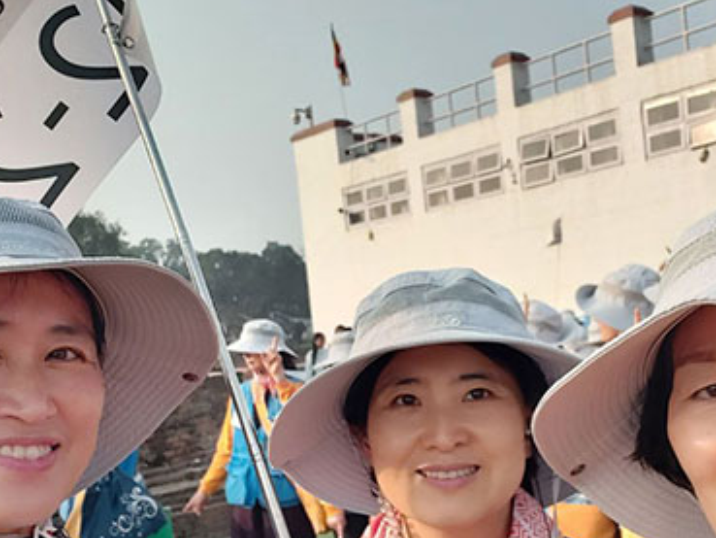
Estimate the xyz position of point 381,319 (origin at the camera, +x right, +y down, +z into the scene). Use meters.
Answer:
(0.05, 0.10, 2.00)

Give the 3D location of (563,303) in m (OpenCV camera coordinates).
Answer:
(4.20, 0.71, 20.13)

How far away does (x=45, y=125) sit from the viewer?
2.19m

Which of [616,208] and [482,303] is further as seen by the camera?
[616,208]

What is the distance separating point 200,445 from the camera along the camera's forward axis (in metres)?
11.2

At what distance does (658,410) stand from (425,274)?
2.17 ft

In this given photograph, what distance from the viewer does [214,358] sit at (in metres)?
1.81

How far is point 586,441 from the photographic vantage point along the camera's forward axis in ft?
5.51

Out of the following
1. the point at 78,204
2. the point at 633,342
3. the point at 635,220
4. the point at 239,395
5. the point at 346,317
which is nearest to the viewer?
the point at 633,342

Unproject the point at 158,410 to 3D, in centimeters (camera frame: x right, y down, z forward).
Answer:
(-37, 27, 188)

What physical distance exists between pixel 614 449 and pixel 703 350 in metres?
0.44

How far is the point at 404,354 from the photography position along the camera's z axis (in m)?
1.97

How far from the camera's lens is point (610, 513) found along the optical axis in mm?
1762

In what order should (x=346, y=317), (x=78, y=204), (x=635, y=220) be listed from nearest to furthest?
(x=78, y=204)
(x=635, y=220)
(x=346, y=317)

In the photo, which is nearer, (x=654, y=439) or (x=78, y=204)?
(x=654, y=439)

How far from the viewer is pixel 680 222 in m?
17.9

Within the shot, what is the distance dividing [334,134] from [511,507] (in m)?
23.4

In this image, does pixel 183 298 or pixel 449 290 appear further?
pixel 449 290

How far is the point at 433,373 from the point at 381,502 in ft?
1.24

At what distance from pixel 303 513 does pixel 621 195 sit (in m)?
14.6

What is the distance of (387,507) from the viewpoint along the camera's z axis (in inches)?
80.4

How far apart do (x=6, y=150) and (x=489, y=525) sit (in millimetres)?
1277

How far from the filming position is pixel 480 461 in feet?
6.18
